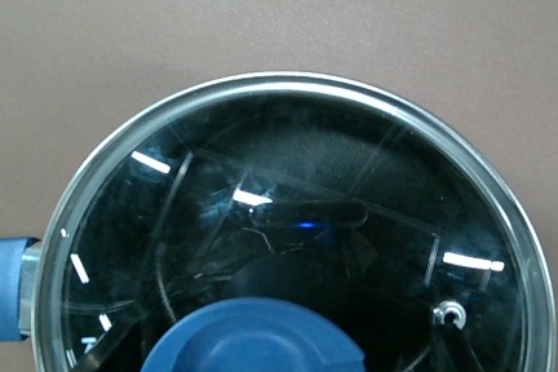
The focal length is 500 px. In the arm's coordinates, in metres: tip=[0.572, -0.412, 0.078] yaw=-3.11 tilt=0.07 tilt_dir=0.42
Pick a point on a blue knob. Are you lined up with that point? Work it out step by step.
Blue knob: at (258, 371)
Spot straight below the gripper: (287, 333)
Gap right in the picture ≈ -0.003 m
Gap up in the picture ≈ 0.011 m (as if seen from straight overhead; perspective puts the point's pixel below the landing spot)
Picture right, in the arm's axes = (cos(yaw), sin(yaw)) = (cos(-3.11), sin(-3.11)) = (-1.000, -0.032)
Picture up, in the arm's axes = (-sin(yaw), cos(yaw)) = (0.032, -1.000)
Move = gap right × picture right + gap up × picture up = -0.003 × (-1.000, -0.032) + 0.011 × (0.032, -1.000) = (0.003, -0.011) m
Target = tip + move = (0.572, -0.412) + (0.003, -0.011) = (0.575, -0.423) m
Length of the move = √(0.003² + (-0.011)²) = 0.011 m
Lined up (within 0.02 m)? 0.011 < 0.02, so yes
